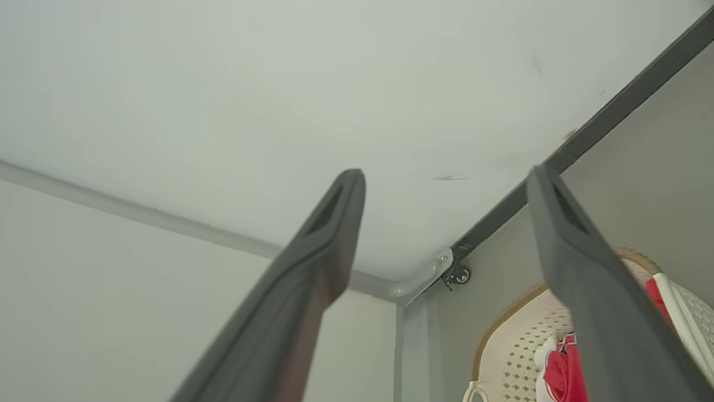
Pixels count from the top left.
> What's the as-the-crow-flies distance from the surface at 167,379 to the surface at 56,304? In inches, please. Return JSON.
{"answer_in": 8.1}
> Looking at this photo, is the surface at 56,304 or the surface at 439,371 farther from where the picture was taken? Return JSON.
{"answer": "surface at 439,371"}
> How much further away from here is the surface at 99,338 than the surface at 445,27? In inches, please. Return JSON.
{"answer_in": 7.5}
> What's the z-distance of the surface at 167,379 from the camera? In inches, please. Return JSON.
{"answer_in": 28.1}
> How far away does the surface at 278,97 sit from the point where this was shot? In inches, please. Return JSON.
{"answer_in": 24.9}
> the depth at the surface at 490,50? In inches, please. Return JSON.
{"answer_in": 21.1}
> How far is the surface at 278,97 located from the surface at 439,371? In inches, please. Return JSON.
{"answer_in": 24.4}
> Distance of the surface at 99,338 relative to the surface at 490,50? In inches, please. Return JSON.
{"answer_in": 28.6}
